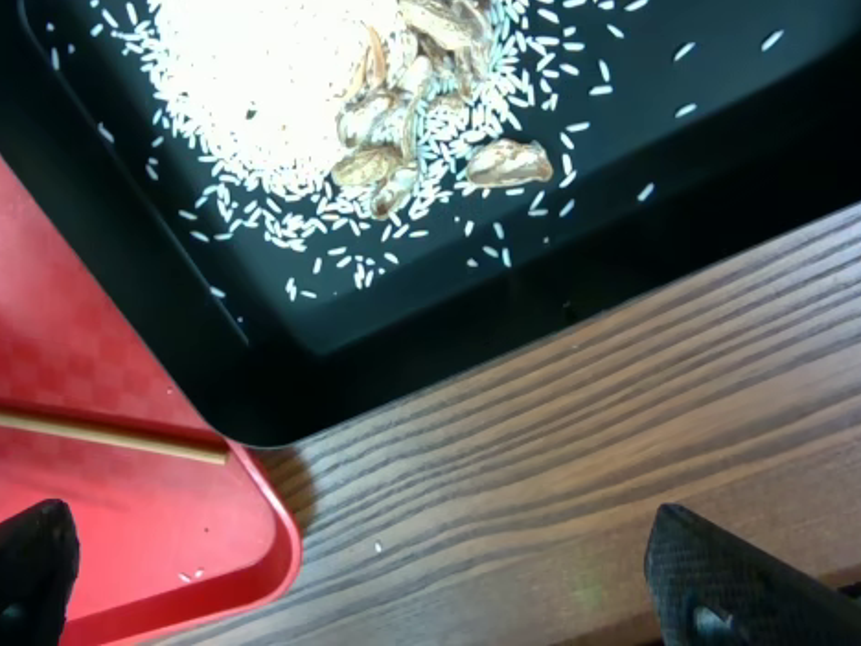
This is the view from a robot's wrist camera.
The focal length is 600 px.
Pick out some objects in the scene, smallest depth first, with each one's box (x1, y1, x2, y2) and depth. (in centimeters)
1. brown shell: [467, 140, 554, 188]; 19.8 cm
2. brown shell: [331, 145, 403, 186]; 20.2 cm

